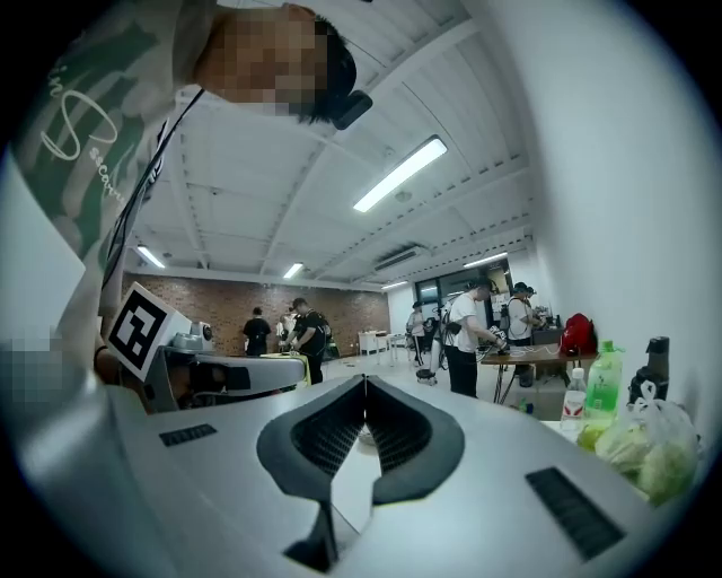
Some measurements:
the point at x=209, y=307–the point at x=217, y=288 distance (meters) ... 0.54
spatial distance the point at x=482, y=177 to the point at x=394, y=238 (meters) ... 2.10
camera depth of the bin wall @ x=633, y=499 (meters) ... Not in view
